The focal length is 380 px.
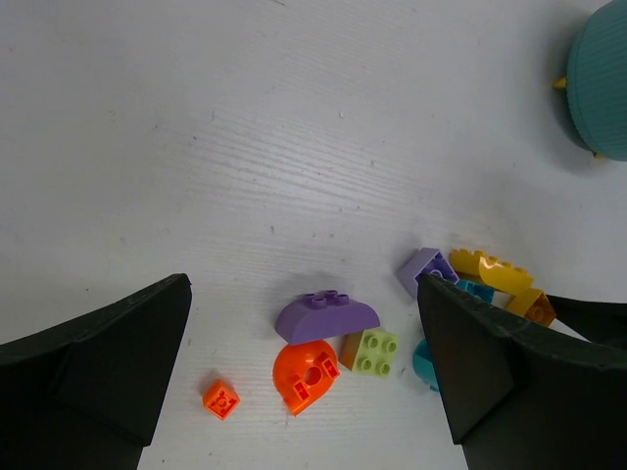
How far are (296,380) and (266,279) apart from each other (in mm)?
69

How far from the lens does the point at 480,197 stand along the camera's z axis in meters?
0.326

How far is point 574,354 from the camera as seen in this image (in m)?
0.068

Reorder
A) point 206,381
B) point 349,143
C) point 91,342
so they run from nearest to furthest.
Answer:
point 91,342 < point 206,381 < point 349,143

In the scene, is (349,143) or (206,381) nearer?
(206,381)

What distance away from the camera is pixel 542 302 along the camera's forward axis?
1.002ft

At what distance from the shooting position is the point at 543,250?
14.16 inches

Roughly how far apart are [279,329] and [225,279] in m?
0.049

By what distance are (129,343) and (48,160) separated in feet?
0.509

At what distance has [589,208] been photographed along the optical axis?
1.255ft

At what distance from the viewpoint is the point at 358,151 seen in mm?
278

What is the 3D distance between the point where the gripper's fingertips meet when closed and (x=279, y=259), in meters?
0.111

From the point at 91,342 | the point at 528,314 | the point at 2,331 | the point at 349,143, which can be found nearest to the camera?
the point at 91,342

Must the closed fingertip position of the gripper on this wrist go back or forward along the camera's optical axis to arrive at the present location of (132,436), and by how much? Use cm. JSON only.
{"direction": "back", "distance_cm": 4.4}

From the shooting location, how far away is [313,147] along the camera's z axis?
0.866ft

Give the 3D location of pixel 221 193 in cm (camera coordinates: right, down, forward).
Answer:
(-6.0, -3.0, 24.2)

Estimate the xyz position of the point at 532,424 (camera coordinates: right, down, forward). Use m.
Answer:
(0.041, 0.035, 0.072)

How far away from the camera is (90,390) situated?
86 mm

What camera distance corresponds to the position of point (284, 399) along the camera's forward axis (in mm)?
264

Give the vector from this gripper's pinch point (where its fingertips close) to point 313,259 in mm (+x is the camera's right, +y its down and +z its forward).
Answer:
(4, -3, 119)

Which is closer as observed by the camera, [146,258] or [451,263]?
[146,258]

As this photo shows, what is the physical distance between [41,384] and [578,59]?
0.420m

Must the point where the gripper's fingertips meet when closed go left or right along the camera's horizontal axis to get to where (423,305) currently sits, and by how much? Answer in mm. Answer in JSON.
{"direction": "right", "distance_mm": 46}

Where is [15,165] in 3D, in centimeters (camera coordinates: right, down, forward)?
(-15.8, -3.9, 19.9)

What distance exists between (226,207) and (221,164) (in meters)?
0.027

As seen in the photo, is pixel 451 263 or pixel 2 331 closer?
pixel 2 331

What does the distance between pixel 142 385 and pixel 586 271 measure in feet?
1.400
